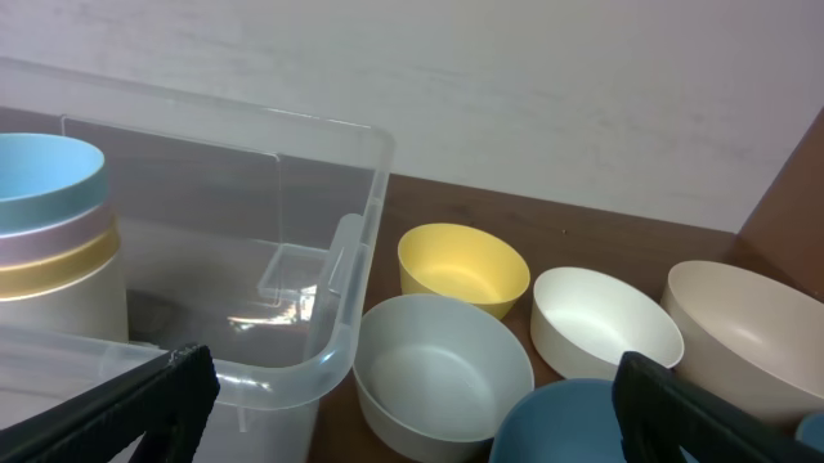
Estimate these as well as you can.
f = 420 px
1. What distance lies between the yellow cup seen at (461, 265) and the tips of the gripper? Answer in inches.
13.0
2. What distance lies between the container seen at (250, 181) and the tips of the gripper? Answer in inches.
12.2
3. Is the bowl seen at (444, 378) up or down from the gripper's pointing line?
down
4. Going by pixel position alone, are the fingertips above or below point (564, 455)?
above
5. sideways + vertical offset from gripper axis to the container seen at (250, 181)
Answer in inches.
left by 5.5, down by 1.6
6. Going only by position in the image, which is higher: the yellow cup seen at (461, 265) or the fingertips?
the yellow cup seen at (461, 265)
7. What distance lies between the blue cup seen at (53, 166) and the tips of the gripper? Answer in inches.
9.3
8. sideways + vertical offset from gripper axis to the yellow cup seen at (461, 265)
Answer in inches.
right by 2.0, down by 5.4
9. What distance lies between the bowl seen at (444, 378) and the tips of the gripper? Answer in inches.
8.8
